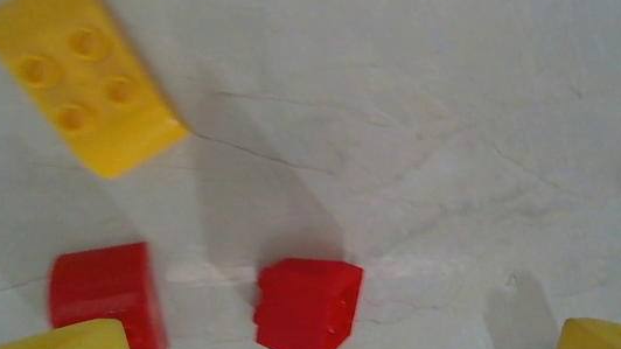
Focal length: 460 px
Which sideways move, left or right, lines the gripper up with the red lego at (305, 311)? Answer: left
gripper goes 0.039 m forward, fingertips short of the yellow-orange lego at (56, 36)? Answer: yes
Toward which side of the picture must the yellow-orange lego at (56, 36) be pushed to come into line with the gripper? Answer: right
